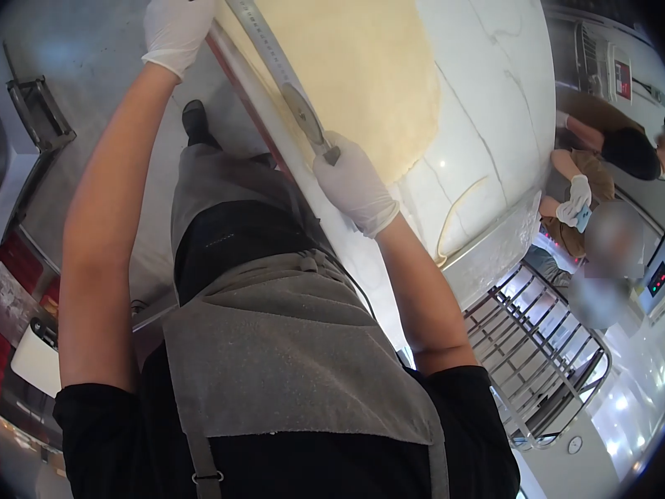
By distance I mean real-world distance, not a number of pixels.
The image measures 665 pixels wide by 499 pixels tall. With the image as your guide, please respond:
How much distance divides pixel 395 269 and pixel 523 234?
89.3cm

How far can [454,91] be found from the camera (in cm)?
39.2

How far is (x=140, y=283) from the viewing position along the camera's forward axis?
1.193 m

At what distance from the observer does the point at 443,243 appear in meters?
0.636

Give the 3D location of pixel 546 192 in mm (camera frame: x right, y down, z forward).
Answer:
(930, -237, 785)

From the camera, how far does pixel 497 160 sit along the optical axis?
55.2cm

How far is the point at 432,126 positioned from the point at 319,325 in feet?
1.319

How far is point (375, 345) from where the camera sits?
24.1 cm

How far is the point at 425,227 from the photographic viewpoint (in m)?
0.573

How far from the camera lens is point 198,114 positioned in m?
0.935

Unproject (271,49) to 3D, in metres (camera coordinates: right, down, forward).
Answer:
(-0.075, -0.261, 0.248)

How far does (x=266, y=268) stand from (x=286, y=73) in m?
0.265

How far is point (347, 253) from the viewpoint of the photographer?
0.532 m

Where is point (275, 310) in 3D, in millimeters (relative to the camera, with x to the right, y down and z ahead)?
(-60, 64, 259)

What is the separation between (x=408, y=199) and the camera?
50.4cm

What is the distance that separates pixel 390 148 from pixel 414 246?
203 millimetres

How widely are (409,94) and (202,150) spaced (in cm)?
51.3
